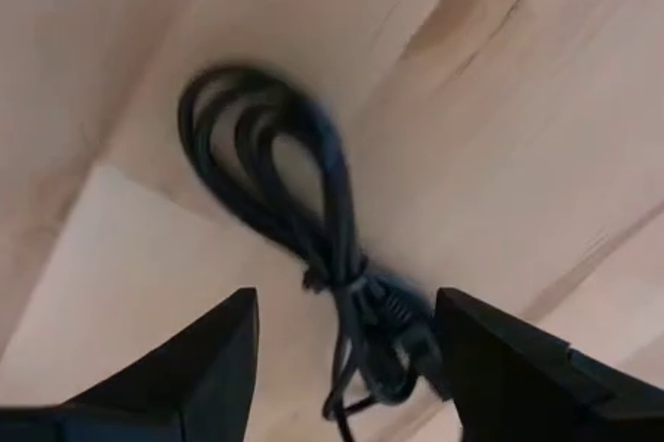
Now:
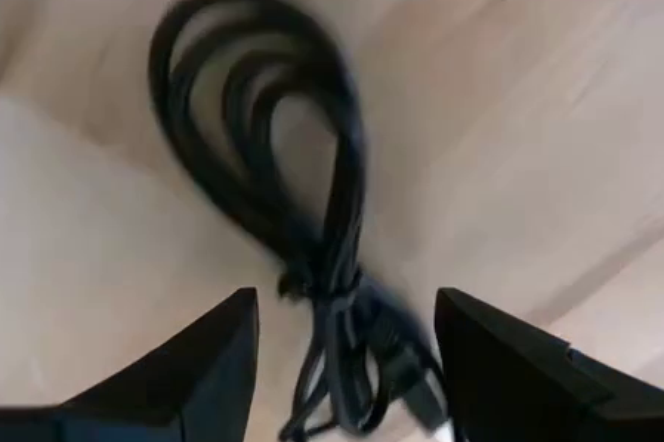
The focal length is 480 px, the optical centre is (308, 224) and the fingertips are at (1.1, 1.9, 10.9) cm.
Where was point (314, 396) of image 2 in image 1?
[346, 371]
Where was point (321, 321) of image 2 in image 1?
[341, 304]
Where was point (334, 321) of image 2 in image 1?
[351, 304]
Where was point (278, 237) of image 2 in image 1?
[297, 243]
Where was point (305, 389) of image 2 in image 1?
[339, 365]
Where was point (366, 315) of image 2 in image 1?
[378, 297]
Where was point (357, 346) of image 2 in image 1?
[377, 323]
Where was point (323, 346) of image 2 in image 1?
[346, 325]
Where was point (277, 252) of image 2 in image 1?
[299, 254]
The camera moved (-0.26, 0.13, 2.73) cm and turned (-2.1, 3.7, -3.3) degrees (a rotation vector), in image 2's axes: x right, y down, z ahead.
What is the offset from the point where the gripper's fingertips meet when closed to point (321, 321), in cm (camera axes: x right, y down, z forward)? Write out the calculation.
Match in image 1: (341, 304)
Lens distortion: too large to triangulate
Estimated depth ≈ 10.8 cm
Right of the camera = (x - centre x) × depth / focal length = (321 - 308) × 10.8 / 480 = 0.3 cm
Down from the camera = (y - centre y) × depth / focal length = (321 - 224) × 10.8 / 480 = 2.2 cm
Offset = (right, down, depth) - fingertips = (0.3, 2.2, 10.8) - (1.1, 1.9, 10.9) = (-0.8, 0.3, -0.1) cm
Would closing now pinch that exact spot? yes
